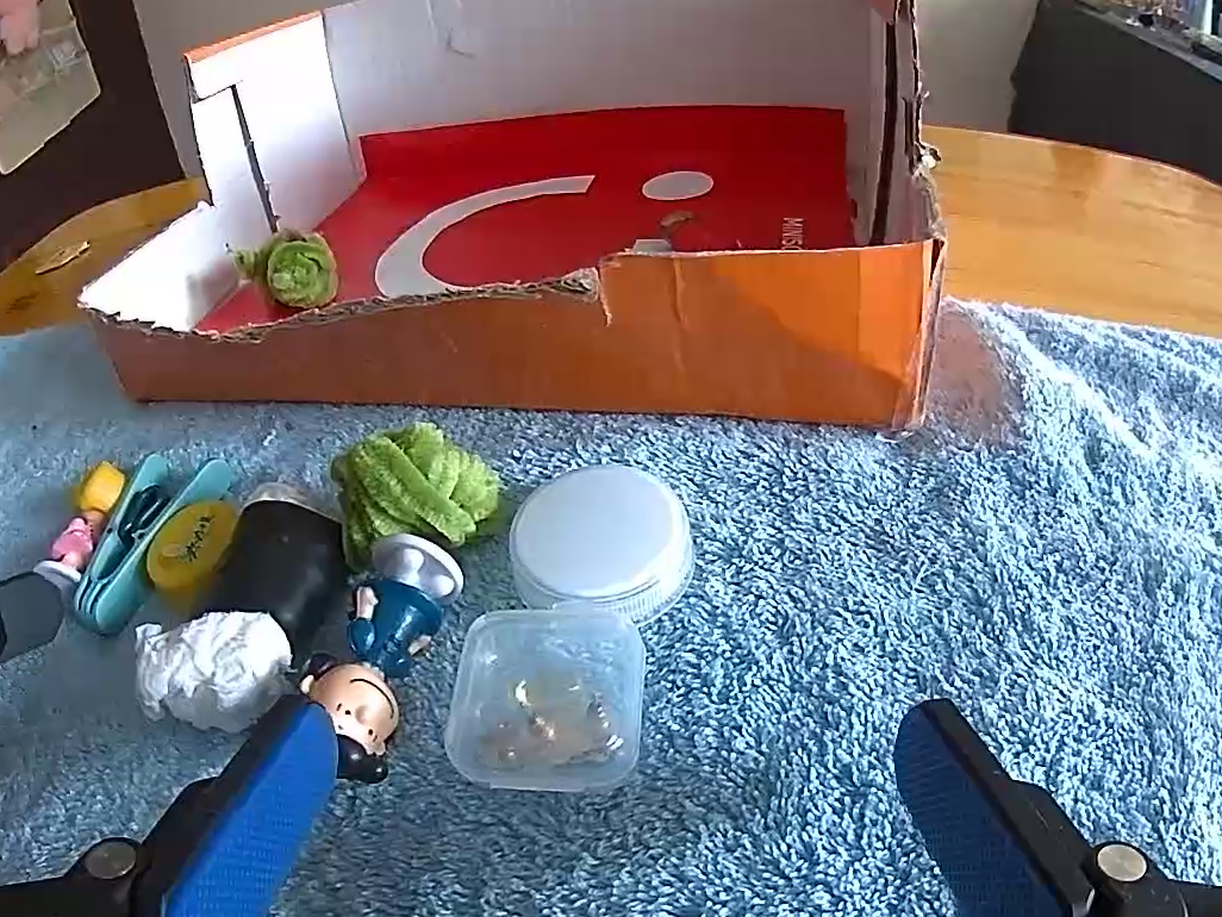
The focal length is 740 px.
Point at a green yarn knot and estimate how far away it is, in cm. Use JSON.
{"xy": [401, 480], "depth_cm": 15.0}
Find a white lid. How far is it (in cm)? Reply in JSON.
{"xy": [606, 534], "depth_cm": 15.3}
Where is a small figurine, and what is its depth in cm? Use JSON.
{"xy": [394, 625], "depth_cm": 13.9}
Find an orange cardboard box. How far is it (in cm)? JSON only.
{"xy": [792, 330], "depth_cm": 15.7}
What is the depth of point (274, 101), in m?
0.29
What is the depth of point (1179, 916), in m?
0.05
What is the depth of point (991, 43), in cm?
96.8
